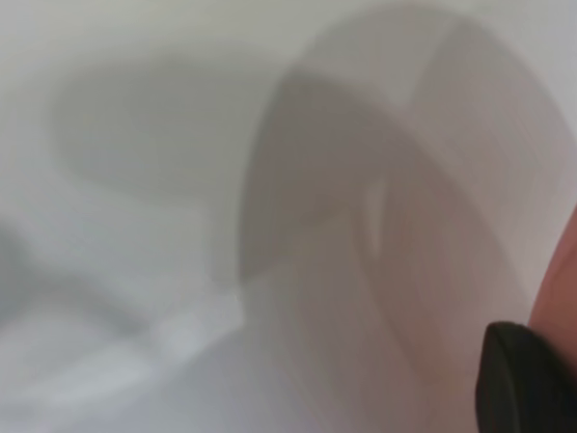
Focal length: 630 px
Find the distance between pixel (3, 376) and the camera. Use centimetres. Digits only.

11.7

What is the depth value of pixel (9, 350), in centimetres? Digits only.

11.8

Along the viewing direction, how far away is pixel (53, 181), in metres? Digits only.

0.125

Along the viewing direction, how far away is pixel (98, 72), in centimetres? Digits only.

13.2

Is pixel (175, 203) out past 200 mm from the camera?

No

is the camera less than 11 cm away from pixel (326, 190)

No

